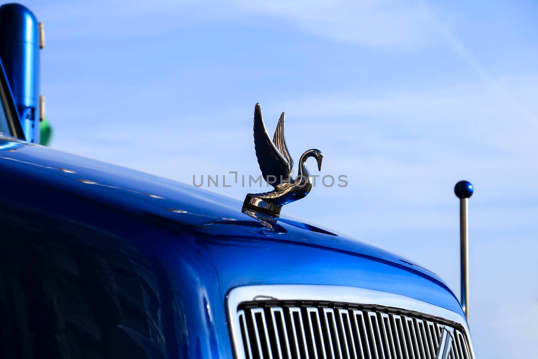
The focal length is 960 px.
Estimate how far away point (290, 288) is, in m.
1.115
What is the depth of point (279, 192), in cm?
132.2
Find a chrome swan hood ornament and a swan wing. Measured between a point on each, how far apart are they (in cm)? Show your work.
Chrome swan hood ornament: at (278, 169), depth ≈ 132.8 cm
Swan wing: at (268, 153), depth ≈ 133.6 cm
Gap in the image plane ≈ 2.7 cm
Depth gap = 133.6 − 132.8 = 0.8 cm
Total distance = √(gap in the image plane² + depth gap²) = √(2.7² + 0.8²) = 2.8 cm
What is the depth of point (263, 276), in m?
1.098
